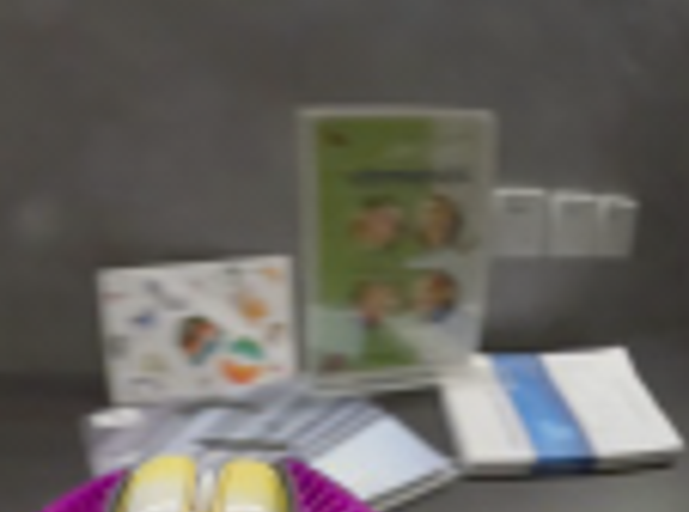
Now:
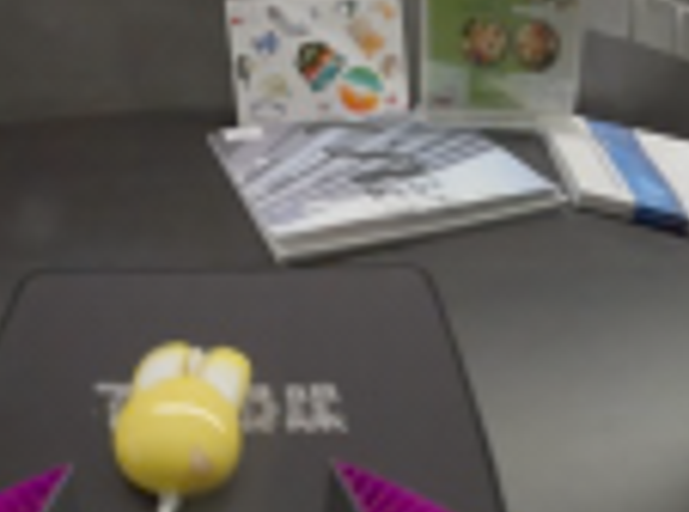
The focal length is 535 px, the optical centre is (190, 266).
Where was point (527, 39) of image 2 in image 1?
[423, 294]
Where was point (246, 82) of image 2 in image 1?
[122, 361]
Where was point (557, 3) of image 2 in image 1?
[459, 247]
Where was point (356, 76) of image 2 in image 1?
[239, 347]
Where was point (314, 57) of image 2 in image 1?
[193, 332]
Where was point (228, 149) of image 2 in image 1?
[100, 436]
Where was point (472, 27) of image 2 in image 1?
[363, 290]
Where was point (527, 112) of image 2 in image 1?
[422, 366]
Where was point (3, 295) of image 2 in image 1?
out of view
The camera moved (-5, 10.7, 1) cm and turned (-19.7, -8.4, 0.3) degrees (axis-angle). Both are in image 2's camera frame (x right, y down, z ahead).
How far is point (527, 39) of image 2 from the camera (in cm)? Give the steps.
Same point in image 1: (423, 294)
Lens distortion: too large to triangulate
Estimated depth ≈ 47.8 cm
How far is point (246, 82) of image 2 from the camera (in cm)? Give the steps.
Same point in image 1: (122, 361)
Lens distortion: too large to triangulate
Estimated depth ≈ 57.2 cm
